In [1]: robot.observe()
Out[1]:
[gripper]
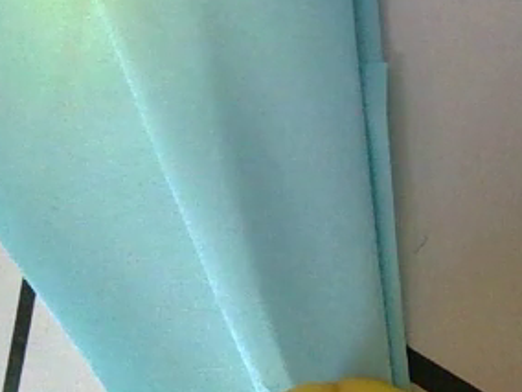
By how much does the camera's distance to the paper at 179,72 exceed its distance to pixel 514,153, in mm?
25 mm
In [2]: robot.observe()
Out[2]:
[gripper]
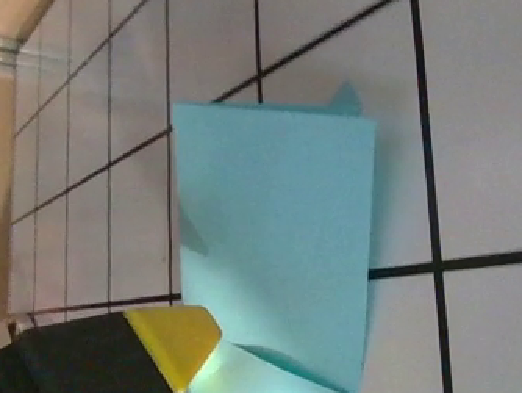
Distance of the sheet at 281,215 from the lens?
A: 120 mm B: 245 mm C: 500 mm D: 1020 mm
B
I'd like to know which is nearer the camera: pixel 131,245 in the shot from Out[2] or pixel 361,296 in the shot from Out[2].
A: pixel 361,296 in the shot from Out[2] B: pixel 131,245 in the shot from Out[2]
A
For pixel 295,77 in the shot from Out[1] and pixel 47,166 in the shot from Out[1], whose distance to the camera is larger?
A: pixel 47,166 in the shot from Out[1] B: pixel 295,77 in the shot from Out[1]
A
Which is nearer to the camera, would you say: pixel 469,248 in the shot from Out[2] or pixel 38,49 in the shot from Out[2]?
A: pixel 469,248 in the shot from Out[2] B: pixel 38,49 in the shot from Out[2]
A
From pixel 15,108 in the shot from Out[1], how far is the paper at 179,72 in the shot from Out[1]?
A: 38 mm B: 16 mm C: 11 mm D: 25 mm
A
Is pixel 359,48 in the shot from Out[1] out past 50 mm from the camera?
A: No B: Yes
B
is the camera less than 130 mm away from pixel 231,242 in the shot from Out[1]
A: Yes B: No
A
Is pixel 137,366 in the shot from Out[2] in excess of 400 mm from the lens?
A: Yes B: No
B
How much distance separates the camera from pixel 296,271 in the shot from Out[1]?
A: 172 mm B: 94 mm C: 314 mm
B
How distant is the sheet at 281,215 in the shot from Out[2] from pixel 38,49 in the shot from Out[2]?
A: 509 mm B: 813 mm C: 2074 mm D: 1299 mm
A
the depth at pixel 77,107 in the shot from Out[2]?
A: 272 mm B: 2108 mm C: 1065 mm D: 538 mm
D
